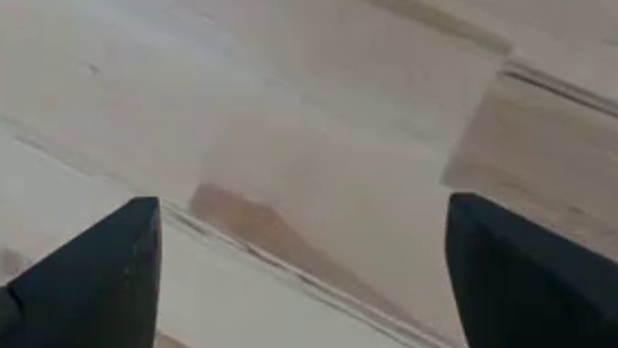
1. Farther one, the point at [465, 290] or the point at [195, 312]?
The point at [195, 312].
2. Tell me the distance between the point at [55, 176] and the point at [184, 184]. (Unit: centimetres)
Around 4.6 centimeters.
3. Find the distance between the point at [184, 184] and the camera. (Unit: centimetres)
Around 22.0 centimeters.
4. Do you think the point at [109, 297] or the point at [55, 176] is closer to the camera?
The point at [109, 297].
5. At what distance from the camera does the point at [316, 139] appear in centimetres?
Around 20.8 centimeters.
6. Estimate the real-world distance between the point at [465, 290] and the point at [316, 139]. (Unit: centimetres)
Around 11.2 centimeters.
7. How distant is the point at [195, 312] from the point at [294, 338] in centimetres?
Around 3.3 centimeters.
